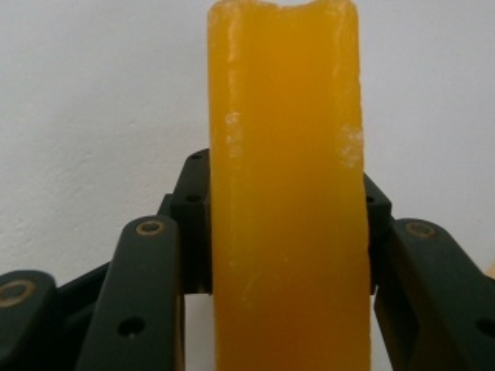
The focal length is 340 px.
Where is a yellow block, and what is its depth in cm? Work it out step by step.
Position in the image: (291, 263)
Edges: (210, 188), (362, 183)
Size in the image = √((362 - 210)² + (188 - 183)²) = 152 px
True size ≈ 3.4 cm
Distance from the camera = focal length · true size / size in the image = 340 · 3.4 / 152 = 7.6 cm
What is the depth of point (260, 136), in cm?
7.4
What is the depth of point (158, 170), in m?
0.151
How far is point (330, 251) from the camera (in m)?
0.074
